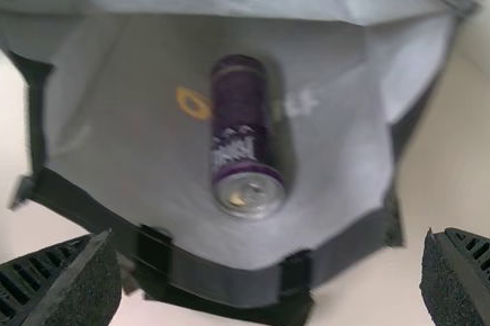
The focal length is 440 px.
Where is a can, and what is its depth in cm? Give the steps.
Location: (243, 137)
Endpoints: (211, 142), (270, 132)
Size in the image = sqrt((270 - 211)^2 + (142 - 132)^2) = 60 px
Physical size ≈ 4.7 cm
Depth = focal length * physical size / size in the image = 440 * 4.7 / 60 = 34.5 cm
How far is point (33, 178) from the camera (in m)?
0.232
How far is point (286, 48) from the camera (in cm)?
43.8
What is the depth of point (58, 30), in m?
0.239
